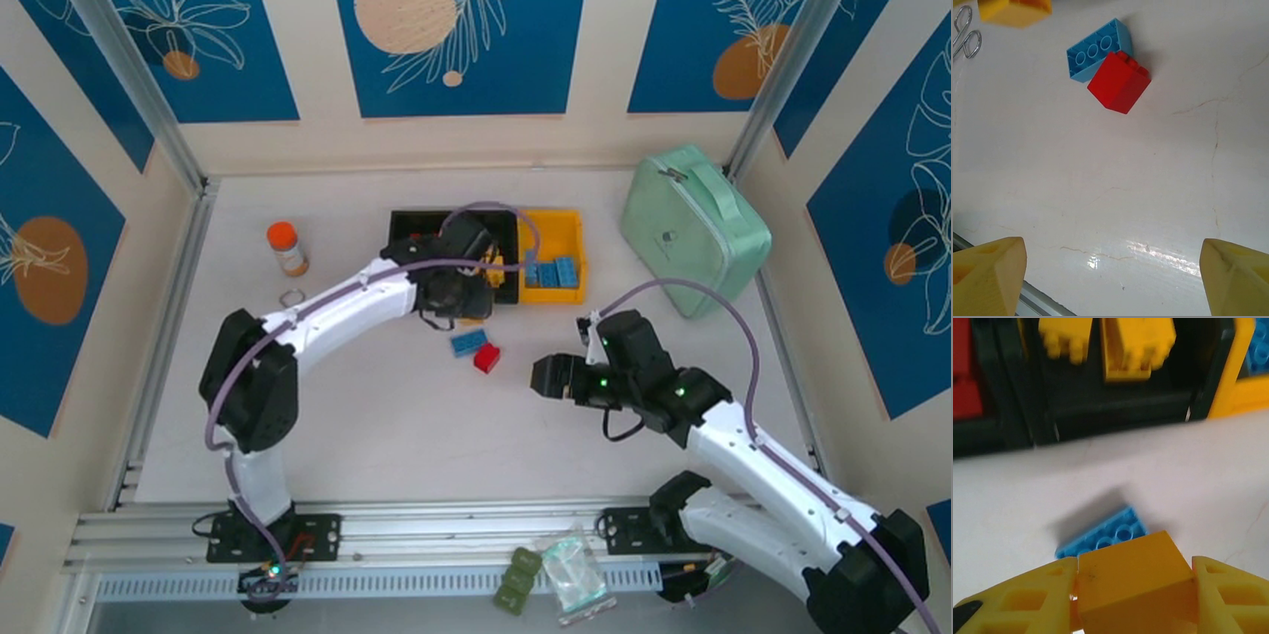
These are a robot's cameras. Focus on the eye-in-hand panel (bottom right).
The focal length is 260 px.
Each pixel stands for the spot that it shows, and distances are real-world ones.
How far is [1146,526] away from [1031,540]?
0.091 m

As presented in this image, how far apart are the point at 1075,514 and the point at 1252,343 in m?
0.191

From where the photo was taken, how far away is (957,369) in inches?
6.26

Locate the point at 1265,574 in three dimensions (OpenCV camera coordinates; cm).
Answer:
(14.2, 9.0, 22.6)

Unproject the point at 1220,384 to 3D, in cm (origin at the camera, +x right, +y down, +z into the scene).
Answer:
(6.9, -5.8, 15.9)

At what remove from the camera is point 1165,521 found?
8.38 inches

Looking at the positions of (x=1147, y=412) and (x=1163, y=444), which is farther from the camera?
(x=1163, y=444)

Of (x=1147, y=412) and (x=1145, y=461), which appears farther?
(x=1145, y=461)

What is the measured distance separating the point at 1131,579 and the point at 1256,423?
203mm

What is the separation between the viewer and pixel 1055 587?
0.237 feet

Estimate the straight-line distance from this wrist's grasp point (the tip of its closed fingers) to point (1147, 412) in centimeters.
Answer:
10.9

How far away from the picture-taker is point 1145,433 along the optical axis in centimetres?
20.9

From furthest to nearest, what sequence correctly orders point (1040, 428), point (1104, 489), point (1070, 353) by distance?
point (1104, 489) > point (1070, 353) > point (1040, 428)

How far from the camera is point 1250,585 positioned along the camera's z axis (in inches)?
2.64

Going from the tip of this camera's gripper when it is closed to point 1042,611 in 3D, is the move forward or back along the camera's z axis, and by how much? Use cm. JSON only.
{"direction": "back", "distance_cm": 3.2}

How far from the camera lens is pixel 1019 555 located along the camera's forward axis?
20.0 centimetres

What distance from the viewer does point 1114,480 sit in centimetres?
20.7

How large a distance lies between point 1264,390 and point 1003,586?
0.636 ft

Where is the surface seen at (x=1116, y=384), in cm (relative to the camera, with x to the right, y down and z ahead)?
(0.5, -7.1, 20.2)

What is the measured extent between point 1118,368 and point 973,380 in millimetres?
91

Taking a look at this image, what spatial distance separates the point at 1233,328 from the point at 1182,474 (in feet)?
0.369

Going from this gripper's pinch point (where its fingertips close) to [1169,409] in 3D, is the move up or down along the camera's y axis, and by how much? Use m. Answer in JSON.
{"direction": "up", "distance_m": 0.079}

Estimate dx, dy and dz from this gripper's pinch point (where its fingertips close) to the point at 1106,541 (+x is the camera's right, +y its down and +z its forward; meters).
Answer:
(-0.012, 0.012, 0.093)

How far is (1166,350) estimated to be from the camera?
0.155 metres

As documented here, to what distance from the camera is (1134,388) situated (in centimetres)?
20.4

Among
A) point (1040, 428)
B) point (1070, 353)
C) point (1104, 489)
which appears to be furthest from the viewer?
point (1104, 489)

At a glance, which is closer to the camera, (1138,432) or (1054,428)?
(1054,428)
